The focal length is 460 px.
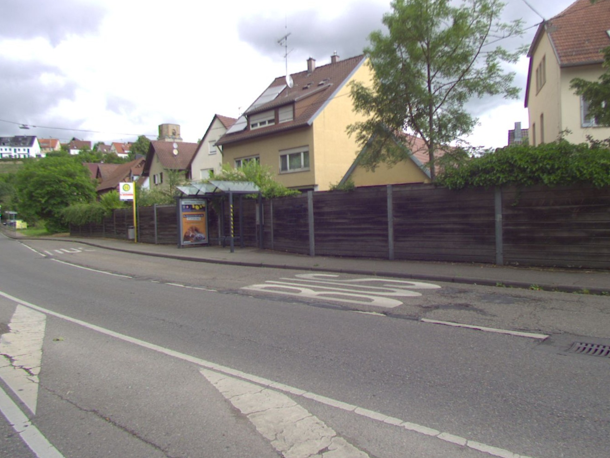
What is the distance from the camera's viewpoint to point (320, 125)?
28.2 m

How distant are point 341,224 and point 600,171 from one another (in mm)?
7045

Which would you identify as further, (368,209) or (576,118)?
(576,118)

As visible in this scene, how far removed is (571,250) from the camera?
9956 millimetres

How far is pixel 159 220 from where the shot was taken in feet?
79.6

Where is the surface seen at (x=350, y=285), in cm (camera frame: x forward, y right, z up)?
(995, 99, -117)

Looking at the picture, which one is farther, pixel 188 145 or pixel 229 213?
pixel 188 145

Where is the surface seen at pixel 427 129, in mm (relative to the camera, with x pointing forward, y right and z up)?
(13998, 3771, 2965)

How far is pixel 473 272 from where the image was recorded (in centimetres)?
1013

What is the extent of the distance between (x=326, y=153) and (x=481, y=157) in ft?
55.6

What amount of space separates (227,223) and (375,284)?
41.0ft

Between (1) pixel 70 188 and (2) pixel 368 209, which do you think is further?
(1) pixel 70 188

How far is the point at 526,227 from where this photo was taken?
34.6ft

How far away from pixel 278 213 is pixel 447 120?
6.87 m

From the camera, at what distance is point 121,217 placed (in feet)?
99.2

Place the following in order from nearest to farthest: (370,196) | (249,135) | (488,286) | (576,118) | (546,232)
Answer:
1. (488,286)
2. (546,232)
3. (370,196)
4. (576,118)
5. (249,135)

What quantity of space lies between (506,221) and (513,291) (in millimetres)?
2899

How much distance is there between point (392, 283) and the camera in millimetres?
9779

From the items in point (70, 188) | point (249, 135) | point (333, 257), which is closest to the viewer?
point (333, 257)

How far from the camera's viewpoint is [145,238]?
26116 mm

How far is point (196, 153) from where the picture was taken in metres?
46.7

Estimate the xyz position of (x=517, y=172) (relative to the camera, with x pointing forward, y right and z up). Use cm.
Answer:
(1041, 488, 126)

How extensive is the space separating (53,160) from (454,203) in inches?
1682
